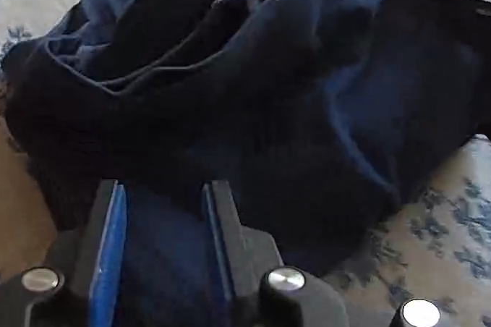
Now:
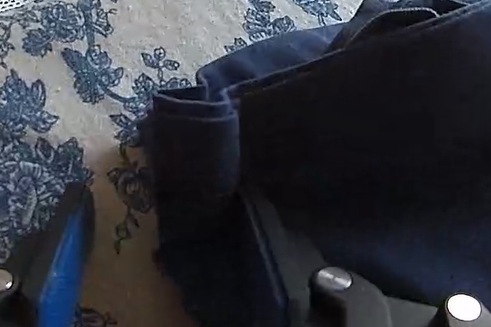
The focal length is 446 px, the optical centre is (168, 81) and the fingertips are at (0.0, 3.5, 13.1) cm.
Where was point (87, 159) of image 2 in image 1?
out of view
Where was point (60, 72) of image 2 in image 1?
out of view
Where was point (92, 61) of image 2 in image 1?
out of view
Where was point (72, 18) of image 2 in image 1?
out of view
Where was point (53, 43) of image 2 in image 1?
out of view
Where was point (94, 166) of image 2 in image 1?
out of view
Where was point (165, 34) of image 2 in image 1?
[25, 17]
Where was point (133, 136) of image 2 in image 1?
[0, 75]
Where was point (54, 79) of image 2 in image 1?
out of view
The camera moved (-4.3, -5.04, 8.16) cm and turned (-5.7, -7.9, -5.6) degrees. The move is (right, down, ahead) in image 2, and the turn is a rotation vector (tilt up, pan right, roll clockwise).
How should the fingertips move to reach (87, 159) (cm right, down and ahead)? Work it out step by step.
Same point in image 1: out of view, so can't triangulate
Depth by eye ≈ 14.1 cm
Right of the camera = (x - centre x) · depth / focal length = (87 - 168) · 14.1 / 446 = -2.6 cm
Down from the camera = (y - centre y) · depth / focal length = (159 - 81) · 14.1 / 446 = 2.5 cm
From the fingertips = (right, down, depth) - fingertips = (-2.6, 2.5, 14.1) - (0.0, 3.5, 13.1) = (-2.6, -1.0, 1.0) cm
Would the fingertips close on that exact spot? maybe
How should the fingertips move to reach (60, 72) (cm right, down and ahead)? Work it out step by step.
Same point in image 1: out of view, so can't triangulate
Depth by eye ≈ 15.4 cm
Right of the camera = (x - centre x) · depth / focal length = (60 - 168) · 15.4 / 446 = -3.7 cm
Down from the camera = (y - centre y) · depth / focal length = (72 - 81) · 15.4 / 446 = -0.3 cm
From the fingertips = (right, down, depth) - fingertips = (-3.7, -0.3, 15.4) - (0.0, 3.5, 13.1) = (-3.7, -3.8, 2.3) cm
Would the fingertips close on that exact spot? no
